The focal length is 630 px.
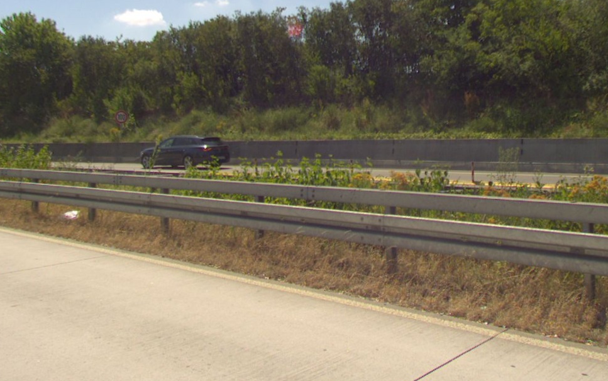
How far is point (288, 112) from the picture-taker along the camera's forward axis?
95.5ft

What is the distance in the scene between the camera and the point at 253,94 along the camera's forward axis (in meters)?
32.5

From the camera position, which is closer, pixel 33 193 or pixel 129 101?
pixel 33 193

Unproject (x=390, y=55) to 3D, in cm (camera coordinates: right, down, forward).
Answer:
(404, -606, 2858)

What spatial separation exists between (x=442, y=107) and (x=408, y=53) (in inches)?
251

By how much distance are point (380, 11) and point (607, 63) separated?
1112cm

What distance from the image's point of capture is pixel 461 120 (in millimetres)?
24022

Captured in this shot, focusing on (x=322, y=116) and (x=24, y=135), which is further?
(x=24, y=135)

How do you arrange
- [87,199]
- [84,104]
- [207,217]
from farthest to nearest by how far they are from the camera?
[84,104]
[87,199]
[207,217]

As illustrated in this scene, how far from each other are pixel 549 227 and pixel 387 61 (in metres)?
23.1

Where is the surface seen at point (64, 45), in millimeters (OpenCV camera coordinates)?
(-17790, -10436, 46212)

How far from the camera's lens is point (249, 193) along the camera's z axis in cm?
785

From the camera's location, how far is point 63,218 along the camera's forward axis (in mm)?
11024

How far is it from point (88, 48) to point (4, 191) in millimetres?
31853

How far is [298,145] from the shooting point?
26876 mm

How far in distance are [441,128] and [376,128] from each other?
2.88 metres

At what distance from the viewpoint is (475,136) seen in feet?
72.8

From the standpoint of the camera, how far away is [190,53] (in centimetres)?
3845

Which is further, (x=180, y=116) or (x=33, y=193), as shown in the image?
(x=180, y=116)

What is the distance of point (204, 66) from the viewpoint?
3440cm

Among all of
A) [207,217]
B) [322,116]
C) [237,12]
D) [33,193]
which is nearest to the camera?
[207,217]

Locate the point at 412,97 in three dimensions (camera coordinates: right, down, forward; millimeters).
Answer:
(4616, -3811, 26249)

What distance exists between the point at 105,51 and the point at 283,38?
13.4 m
